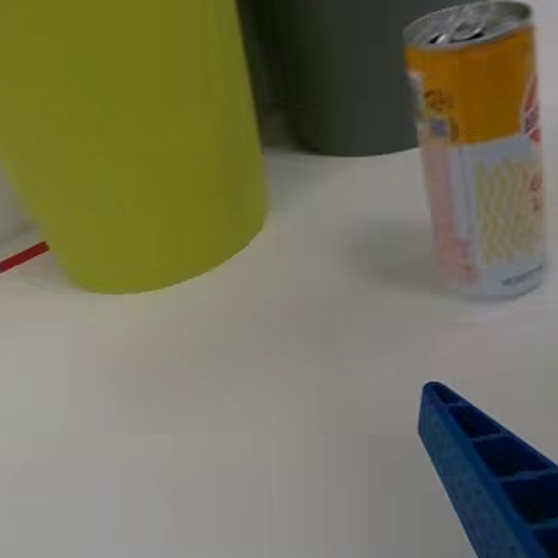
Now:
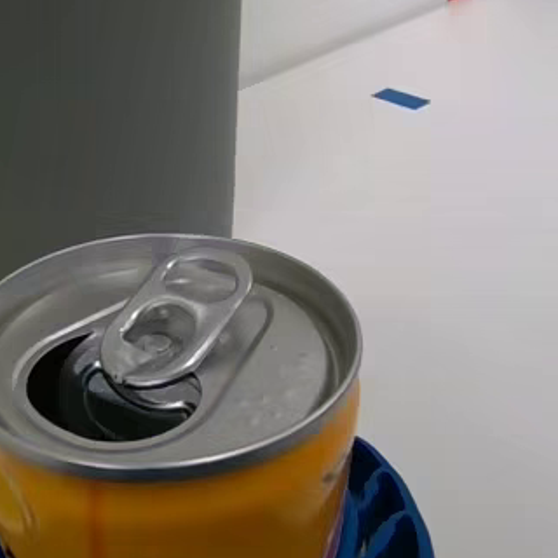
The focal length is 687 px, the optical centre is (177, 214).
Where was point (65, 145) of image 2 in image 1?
[398, 22]
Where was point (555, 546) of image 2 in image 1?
out of view
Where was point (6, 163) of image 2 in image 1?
[366, 35]
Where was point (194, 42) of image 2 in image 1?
out of view
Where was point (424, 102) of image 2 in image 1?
out of view
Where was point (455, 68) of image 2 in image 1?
out of view
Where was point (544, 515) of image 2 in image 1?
out of view
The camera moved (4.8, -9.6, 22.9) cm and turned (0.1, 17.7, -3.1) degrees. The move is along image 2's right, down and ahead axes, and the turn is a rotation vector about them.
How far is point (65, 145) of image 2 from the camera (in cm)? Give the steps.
Same point in image 1: (398, 22)
Lens distortion: small
Without the rotation = (398, 22) rotated by (-0.1, -17.7, 3.1) degrees = (188, 39)
Parallax in x = 188 - 65 = 123 px
Pixels from centre = 188 - 177 = 11 px
Depth = (focal length * move right - pixels from centre * move ahead) / parallax = (687 * 4.8 - 11 * 22.9) / 123 = (3297.6 - 251.9) / 123 = 3045.7 / 123 = 24.8 cm
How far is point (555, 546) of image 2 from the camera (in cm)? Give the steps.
Same point in image 1: out of view, so can't triangulate
Depth ~ 19.1 cm
